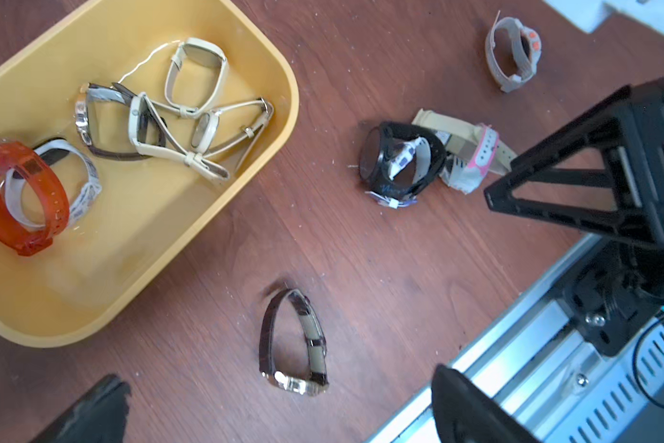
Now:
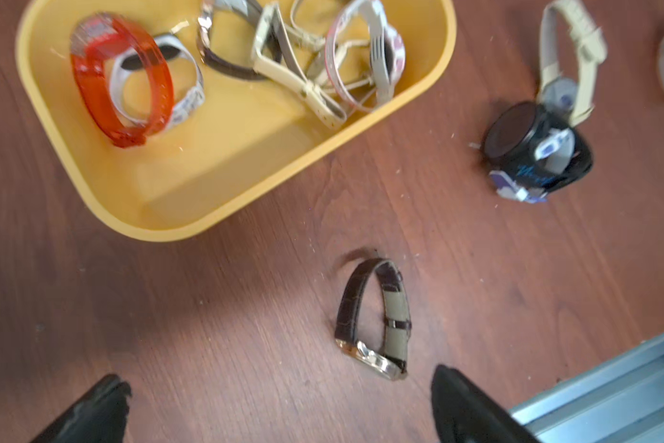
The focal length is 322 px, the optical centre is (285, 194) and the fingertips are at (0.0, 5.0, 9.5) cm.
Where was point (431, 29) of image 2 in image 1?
[279, 90]
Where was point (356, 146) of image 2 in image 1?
[250, 193]
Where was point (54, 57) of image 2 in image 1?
out of view
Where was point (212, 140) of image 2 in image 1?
[116, 222]
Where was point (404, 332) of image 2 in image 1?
[320, 348]
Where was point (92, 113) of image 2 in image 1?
out of view
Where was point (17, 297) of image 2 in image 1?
out of view
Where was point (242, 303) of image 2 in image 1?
[175, 363]
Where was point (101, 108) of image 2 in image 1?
[0, 224]
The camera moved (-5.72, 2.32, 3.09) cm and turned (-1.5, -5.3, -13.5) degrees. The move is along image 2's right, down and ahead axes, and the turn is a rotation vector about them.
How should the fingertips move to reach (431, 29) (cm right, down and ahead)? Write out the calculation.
In image 1: (279, 90)
Lens distortion: small
With the camera's turn undone = (279, 90) rotated by (1.5, 5.3, 13.5) degrees = (334, 85)
Disparity in x = 334 - 431 = -97 px
Pixels from centre = 334 - 285 = 49 px
Depth = (focal length * move right - pixels from centre * move ahead) / disparity = (322 * (-5.72) - 49 * 3.09) / (-97) = (-1841.84 - 151.41) / (-97) = -1993.25 / (-97) = 20.5 cm
Right of the camera: about 9.3 cm
Down from the camera: about -9.9 cm
From the fingertips = (right, down, depth) - fingertips = (9.3, -9.9, 20.5) - (0.0, 5.0, 9.5) = (9.3, -14.9, 11.0) cm
Between the fingers? no
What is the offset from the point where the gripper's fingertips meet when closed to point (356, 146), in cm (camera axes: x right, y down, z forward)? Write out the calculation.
In image 1: (250, 193)
Lens distortion: small
With the camera's turn undone = (250, 193) rotated by (1.5, 5.3, 13.5) degrees = (282, 180)
Disparity in x = 282 - 356 = -74 px
Pixels from centre = 282 - 285 = -3 px
Depth = (focal length * move right - pixels from centre * move ahead) / disparity = (322 * (-5.72) - (-3) * 3.09) / (-74) = (-1841.84 - (-9.27)) / (-74) = -1832.57 / (-74) = 24.8 cm
Right of the camera: about 5.5 cm
Down from the camera: about -3.5 cm
From the fingertips = (right, down, depth) - fingertips = (5.5, -3.5, 24.8) - (0.0, 5.0, 9.5) = (5.5, -8.5, 15.3) cm
Between the fingers? no
